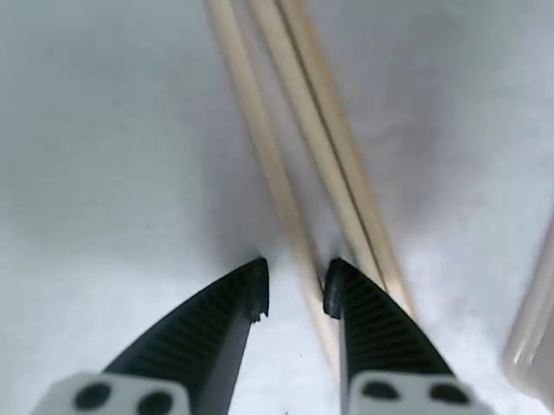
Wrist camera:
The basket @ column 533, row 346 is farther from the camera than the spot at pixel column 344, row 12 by 4 cm.
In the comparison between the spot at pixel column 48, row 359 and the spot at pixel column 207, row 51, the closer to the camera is the spot at pixel column 207, row 51.
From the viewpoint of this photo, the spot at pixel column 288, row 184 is 13 cm away.
